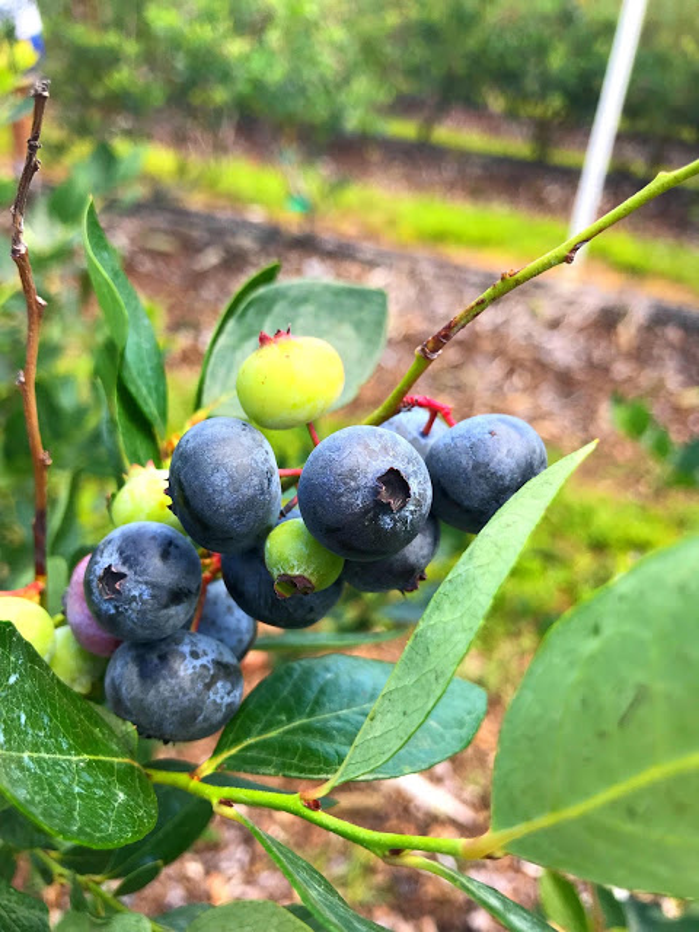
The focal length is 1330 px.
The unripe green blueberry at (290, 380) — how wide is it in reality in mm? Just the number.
14
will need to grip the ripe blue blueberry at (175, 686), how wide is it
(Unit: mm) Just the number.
17
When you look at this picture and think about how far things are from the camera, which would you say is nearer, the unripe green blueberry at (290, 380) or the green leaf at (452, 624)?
green leaf
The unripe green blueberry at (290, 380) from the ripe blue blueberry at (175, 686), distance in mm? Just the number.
41
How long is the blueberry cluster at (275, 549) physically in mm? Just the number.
61
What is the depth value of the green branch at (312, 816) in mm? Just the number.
157
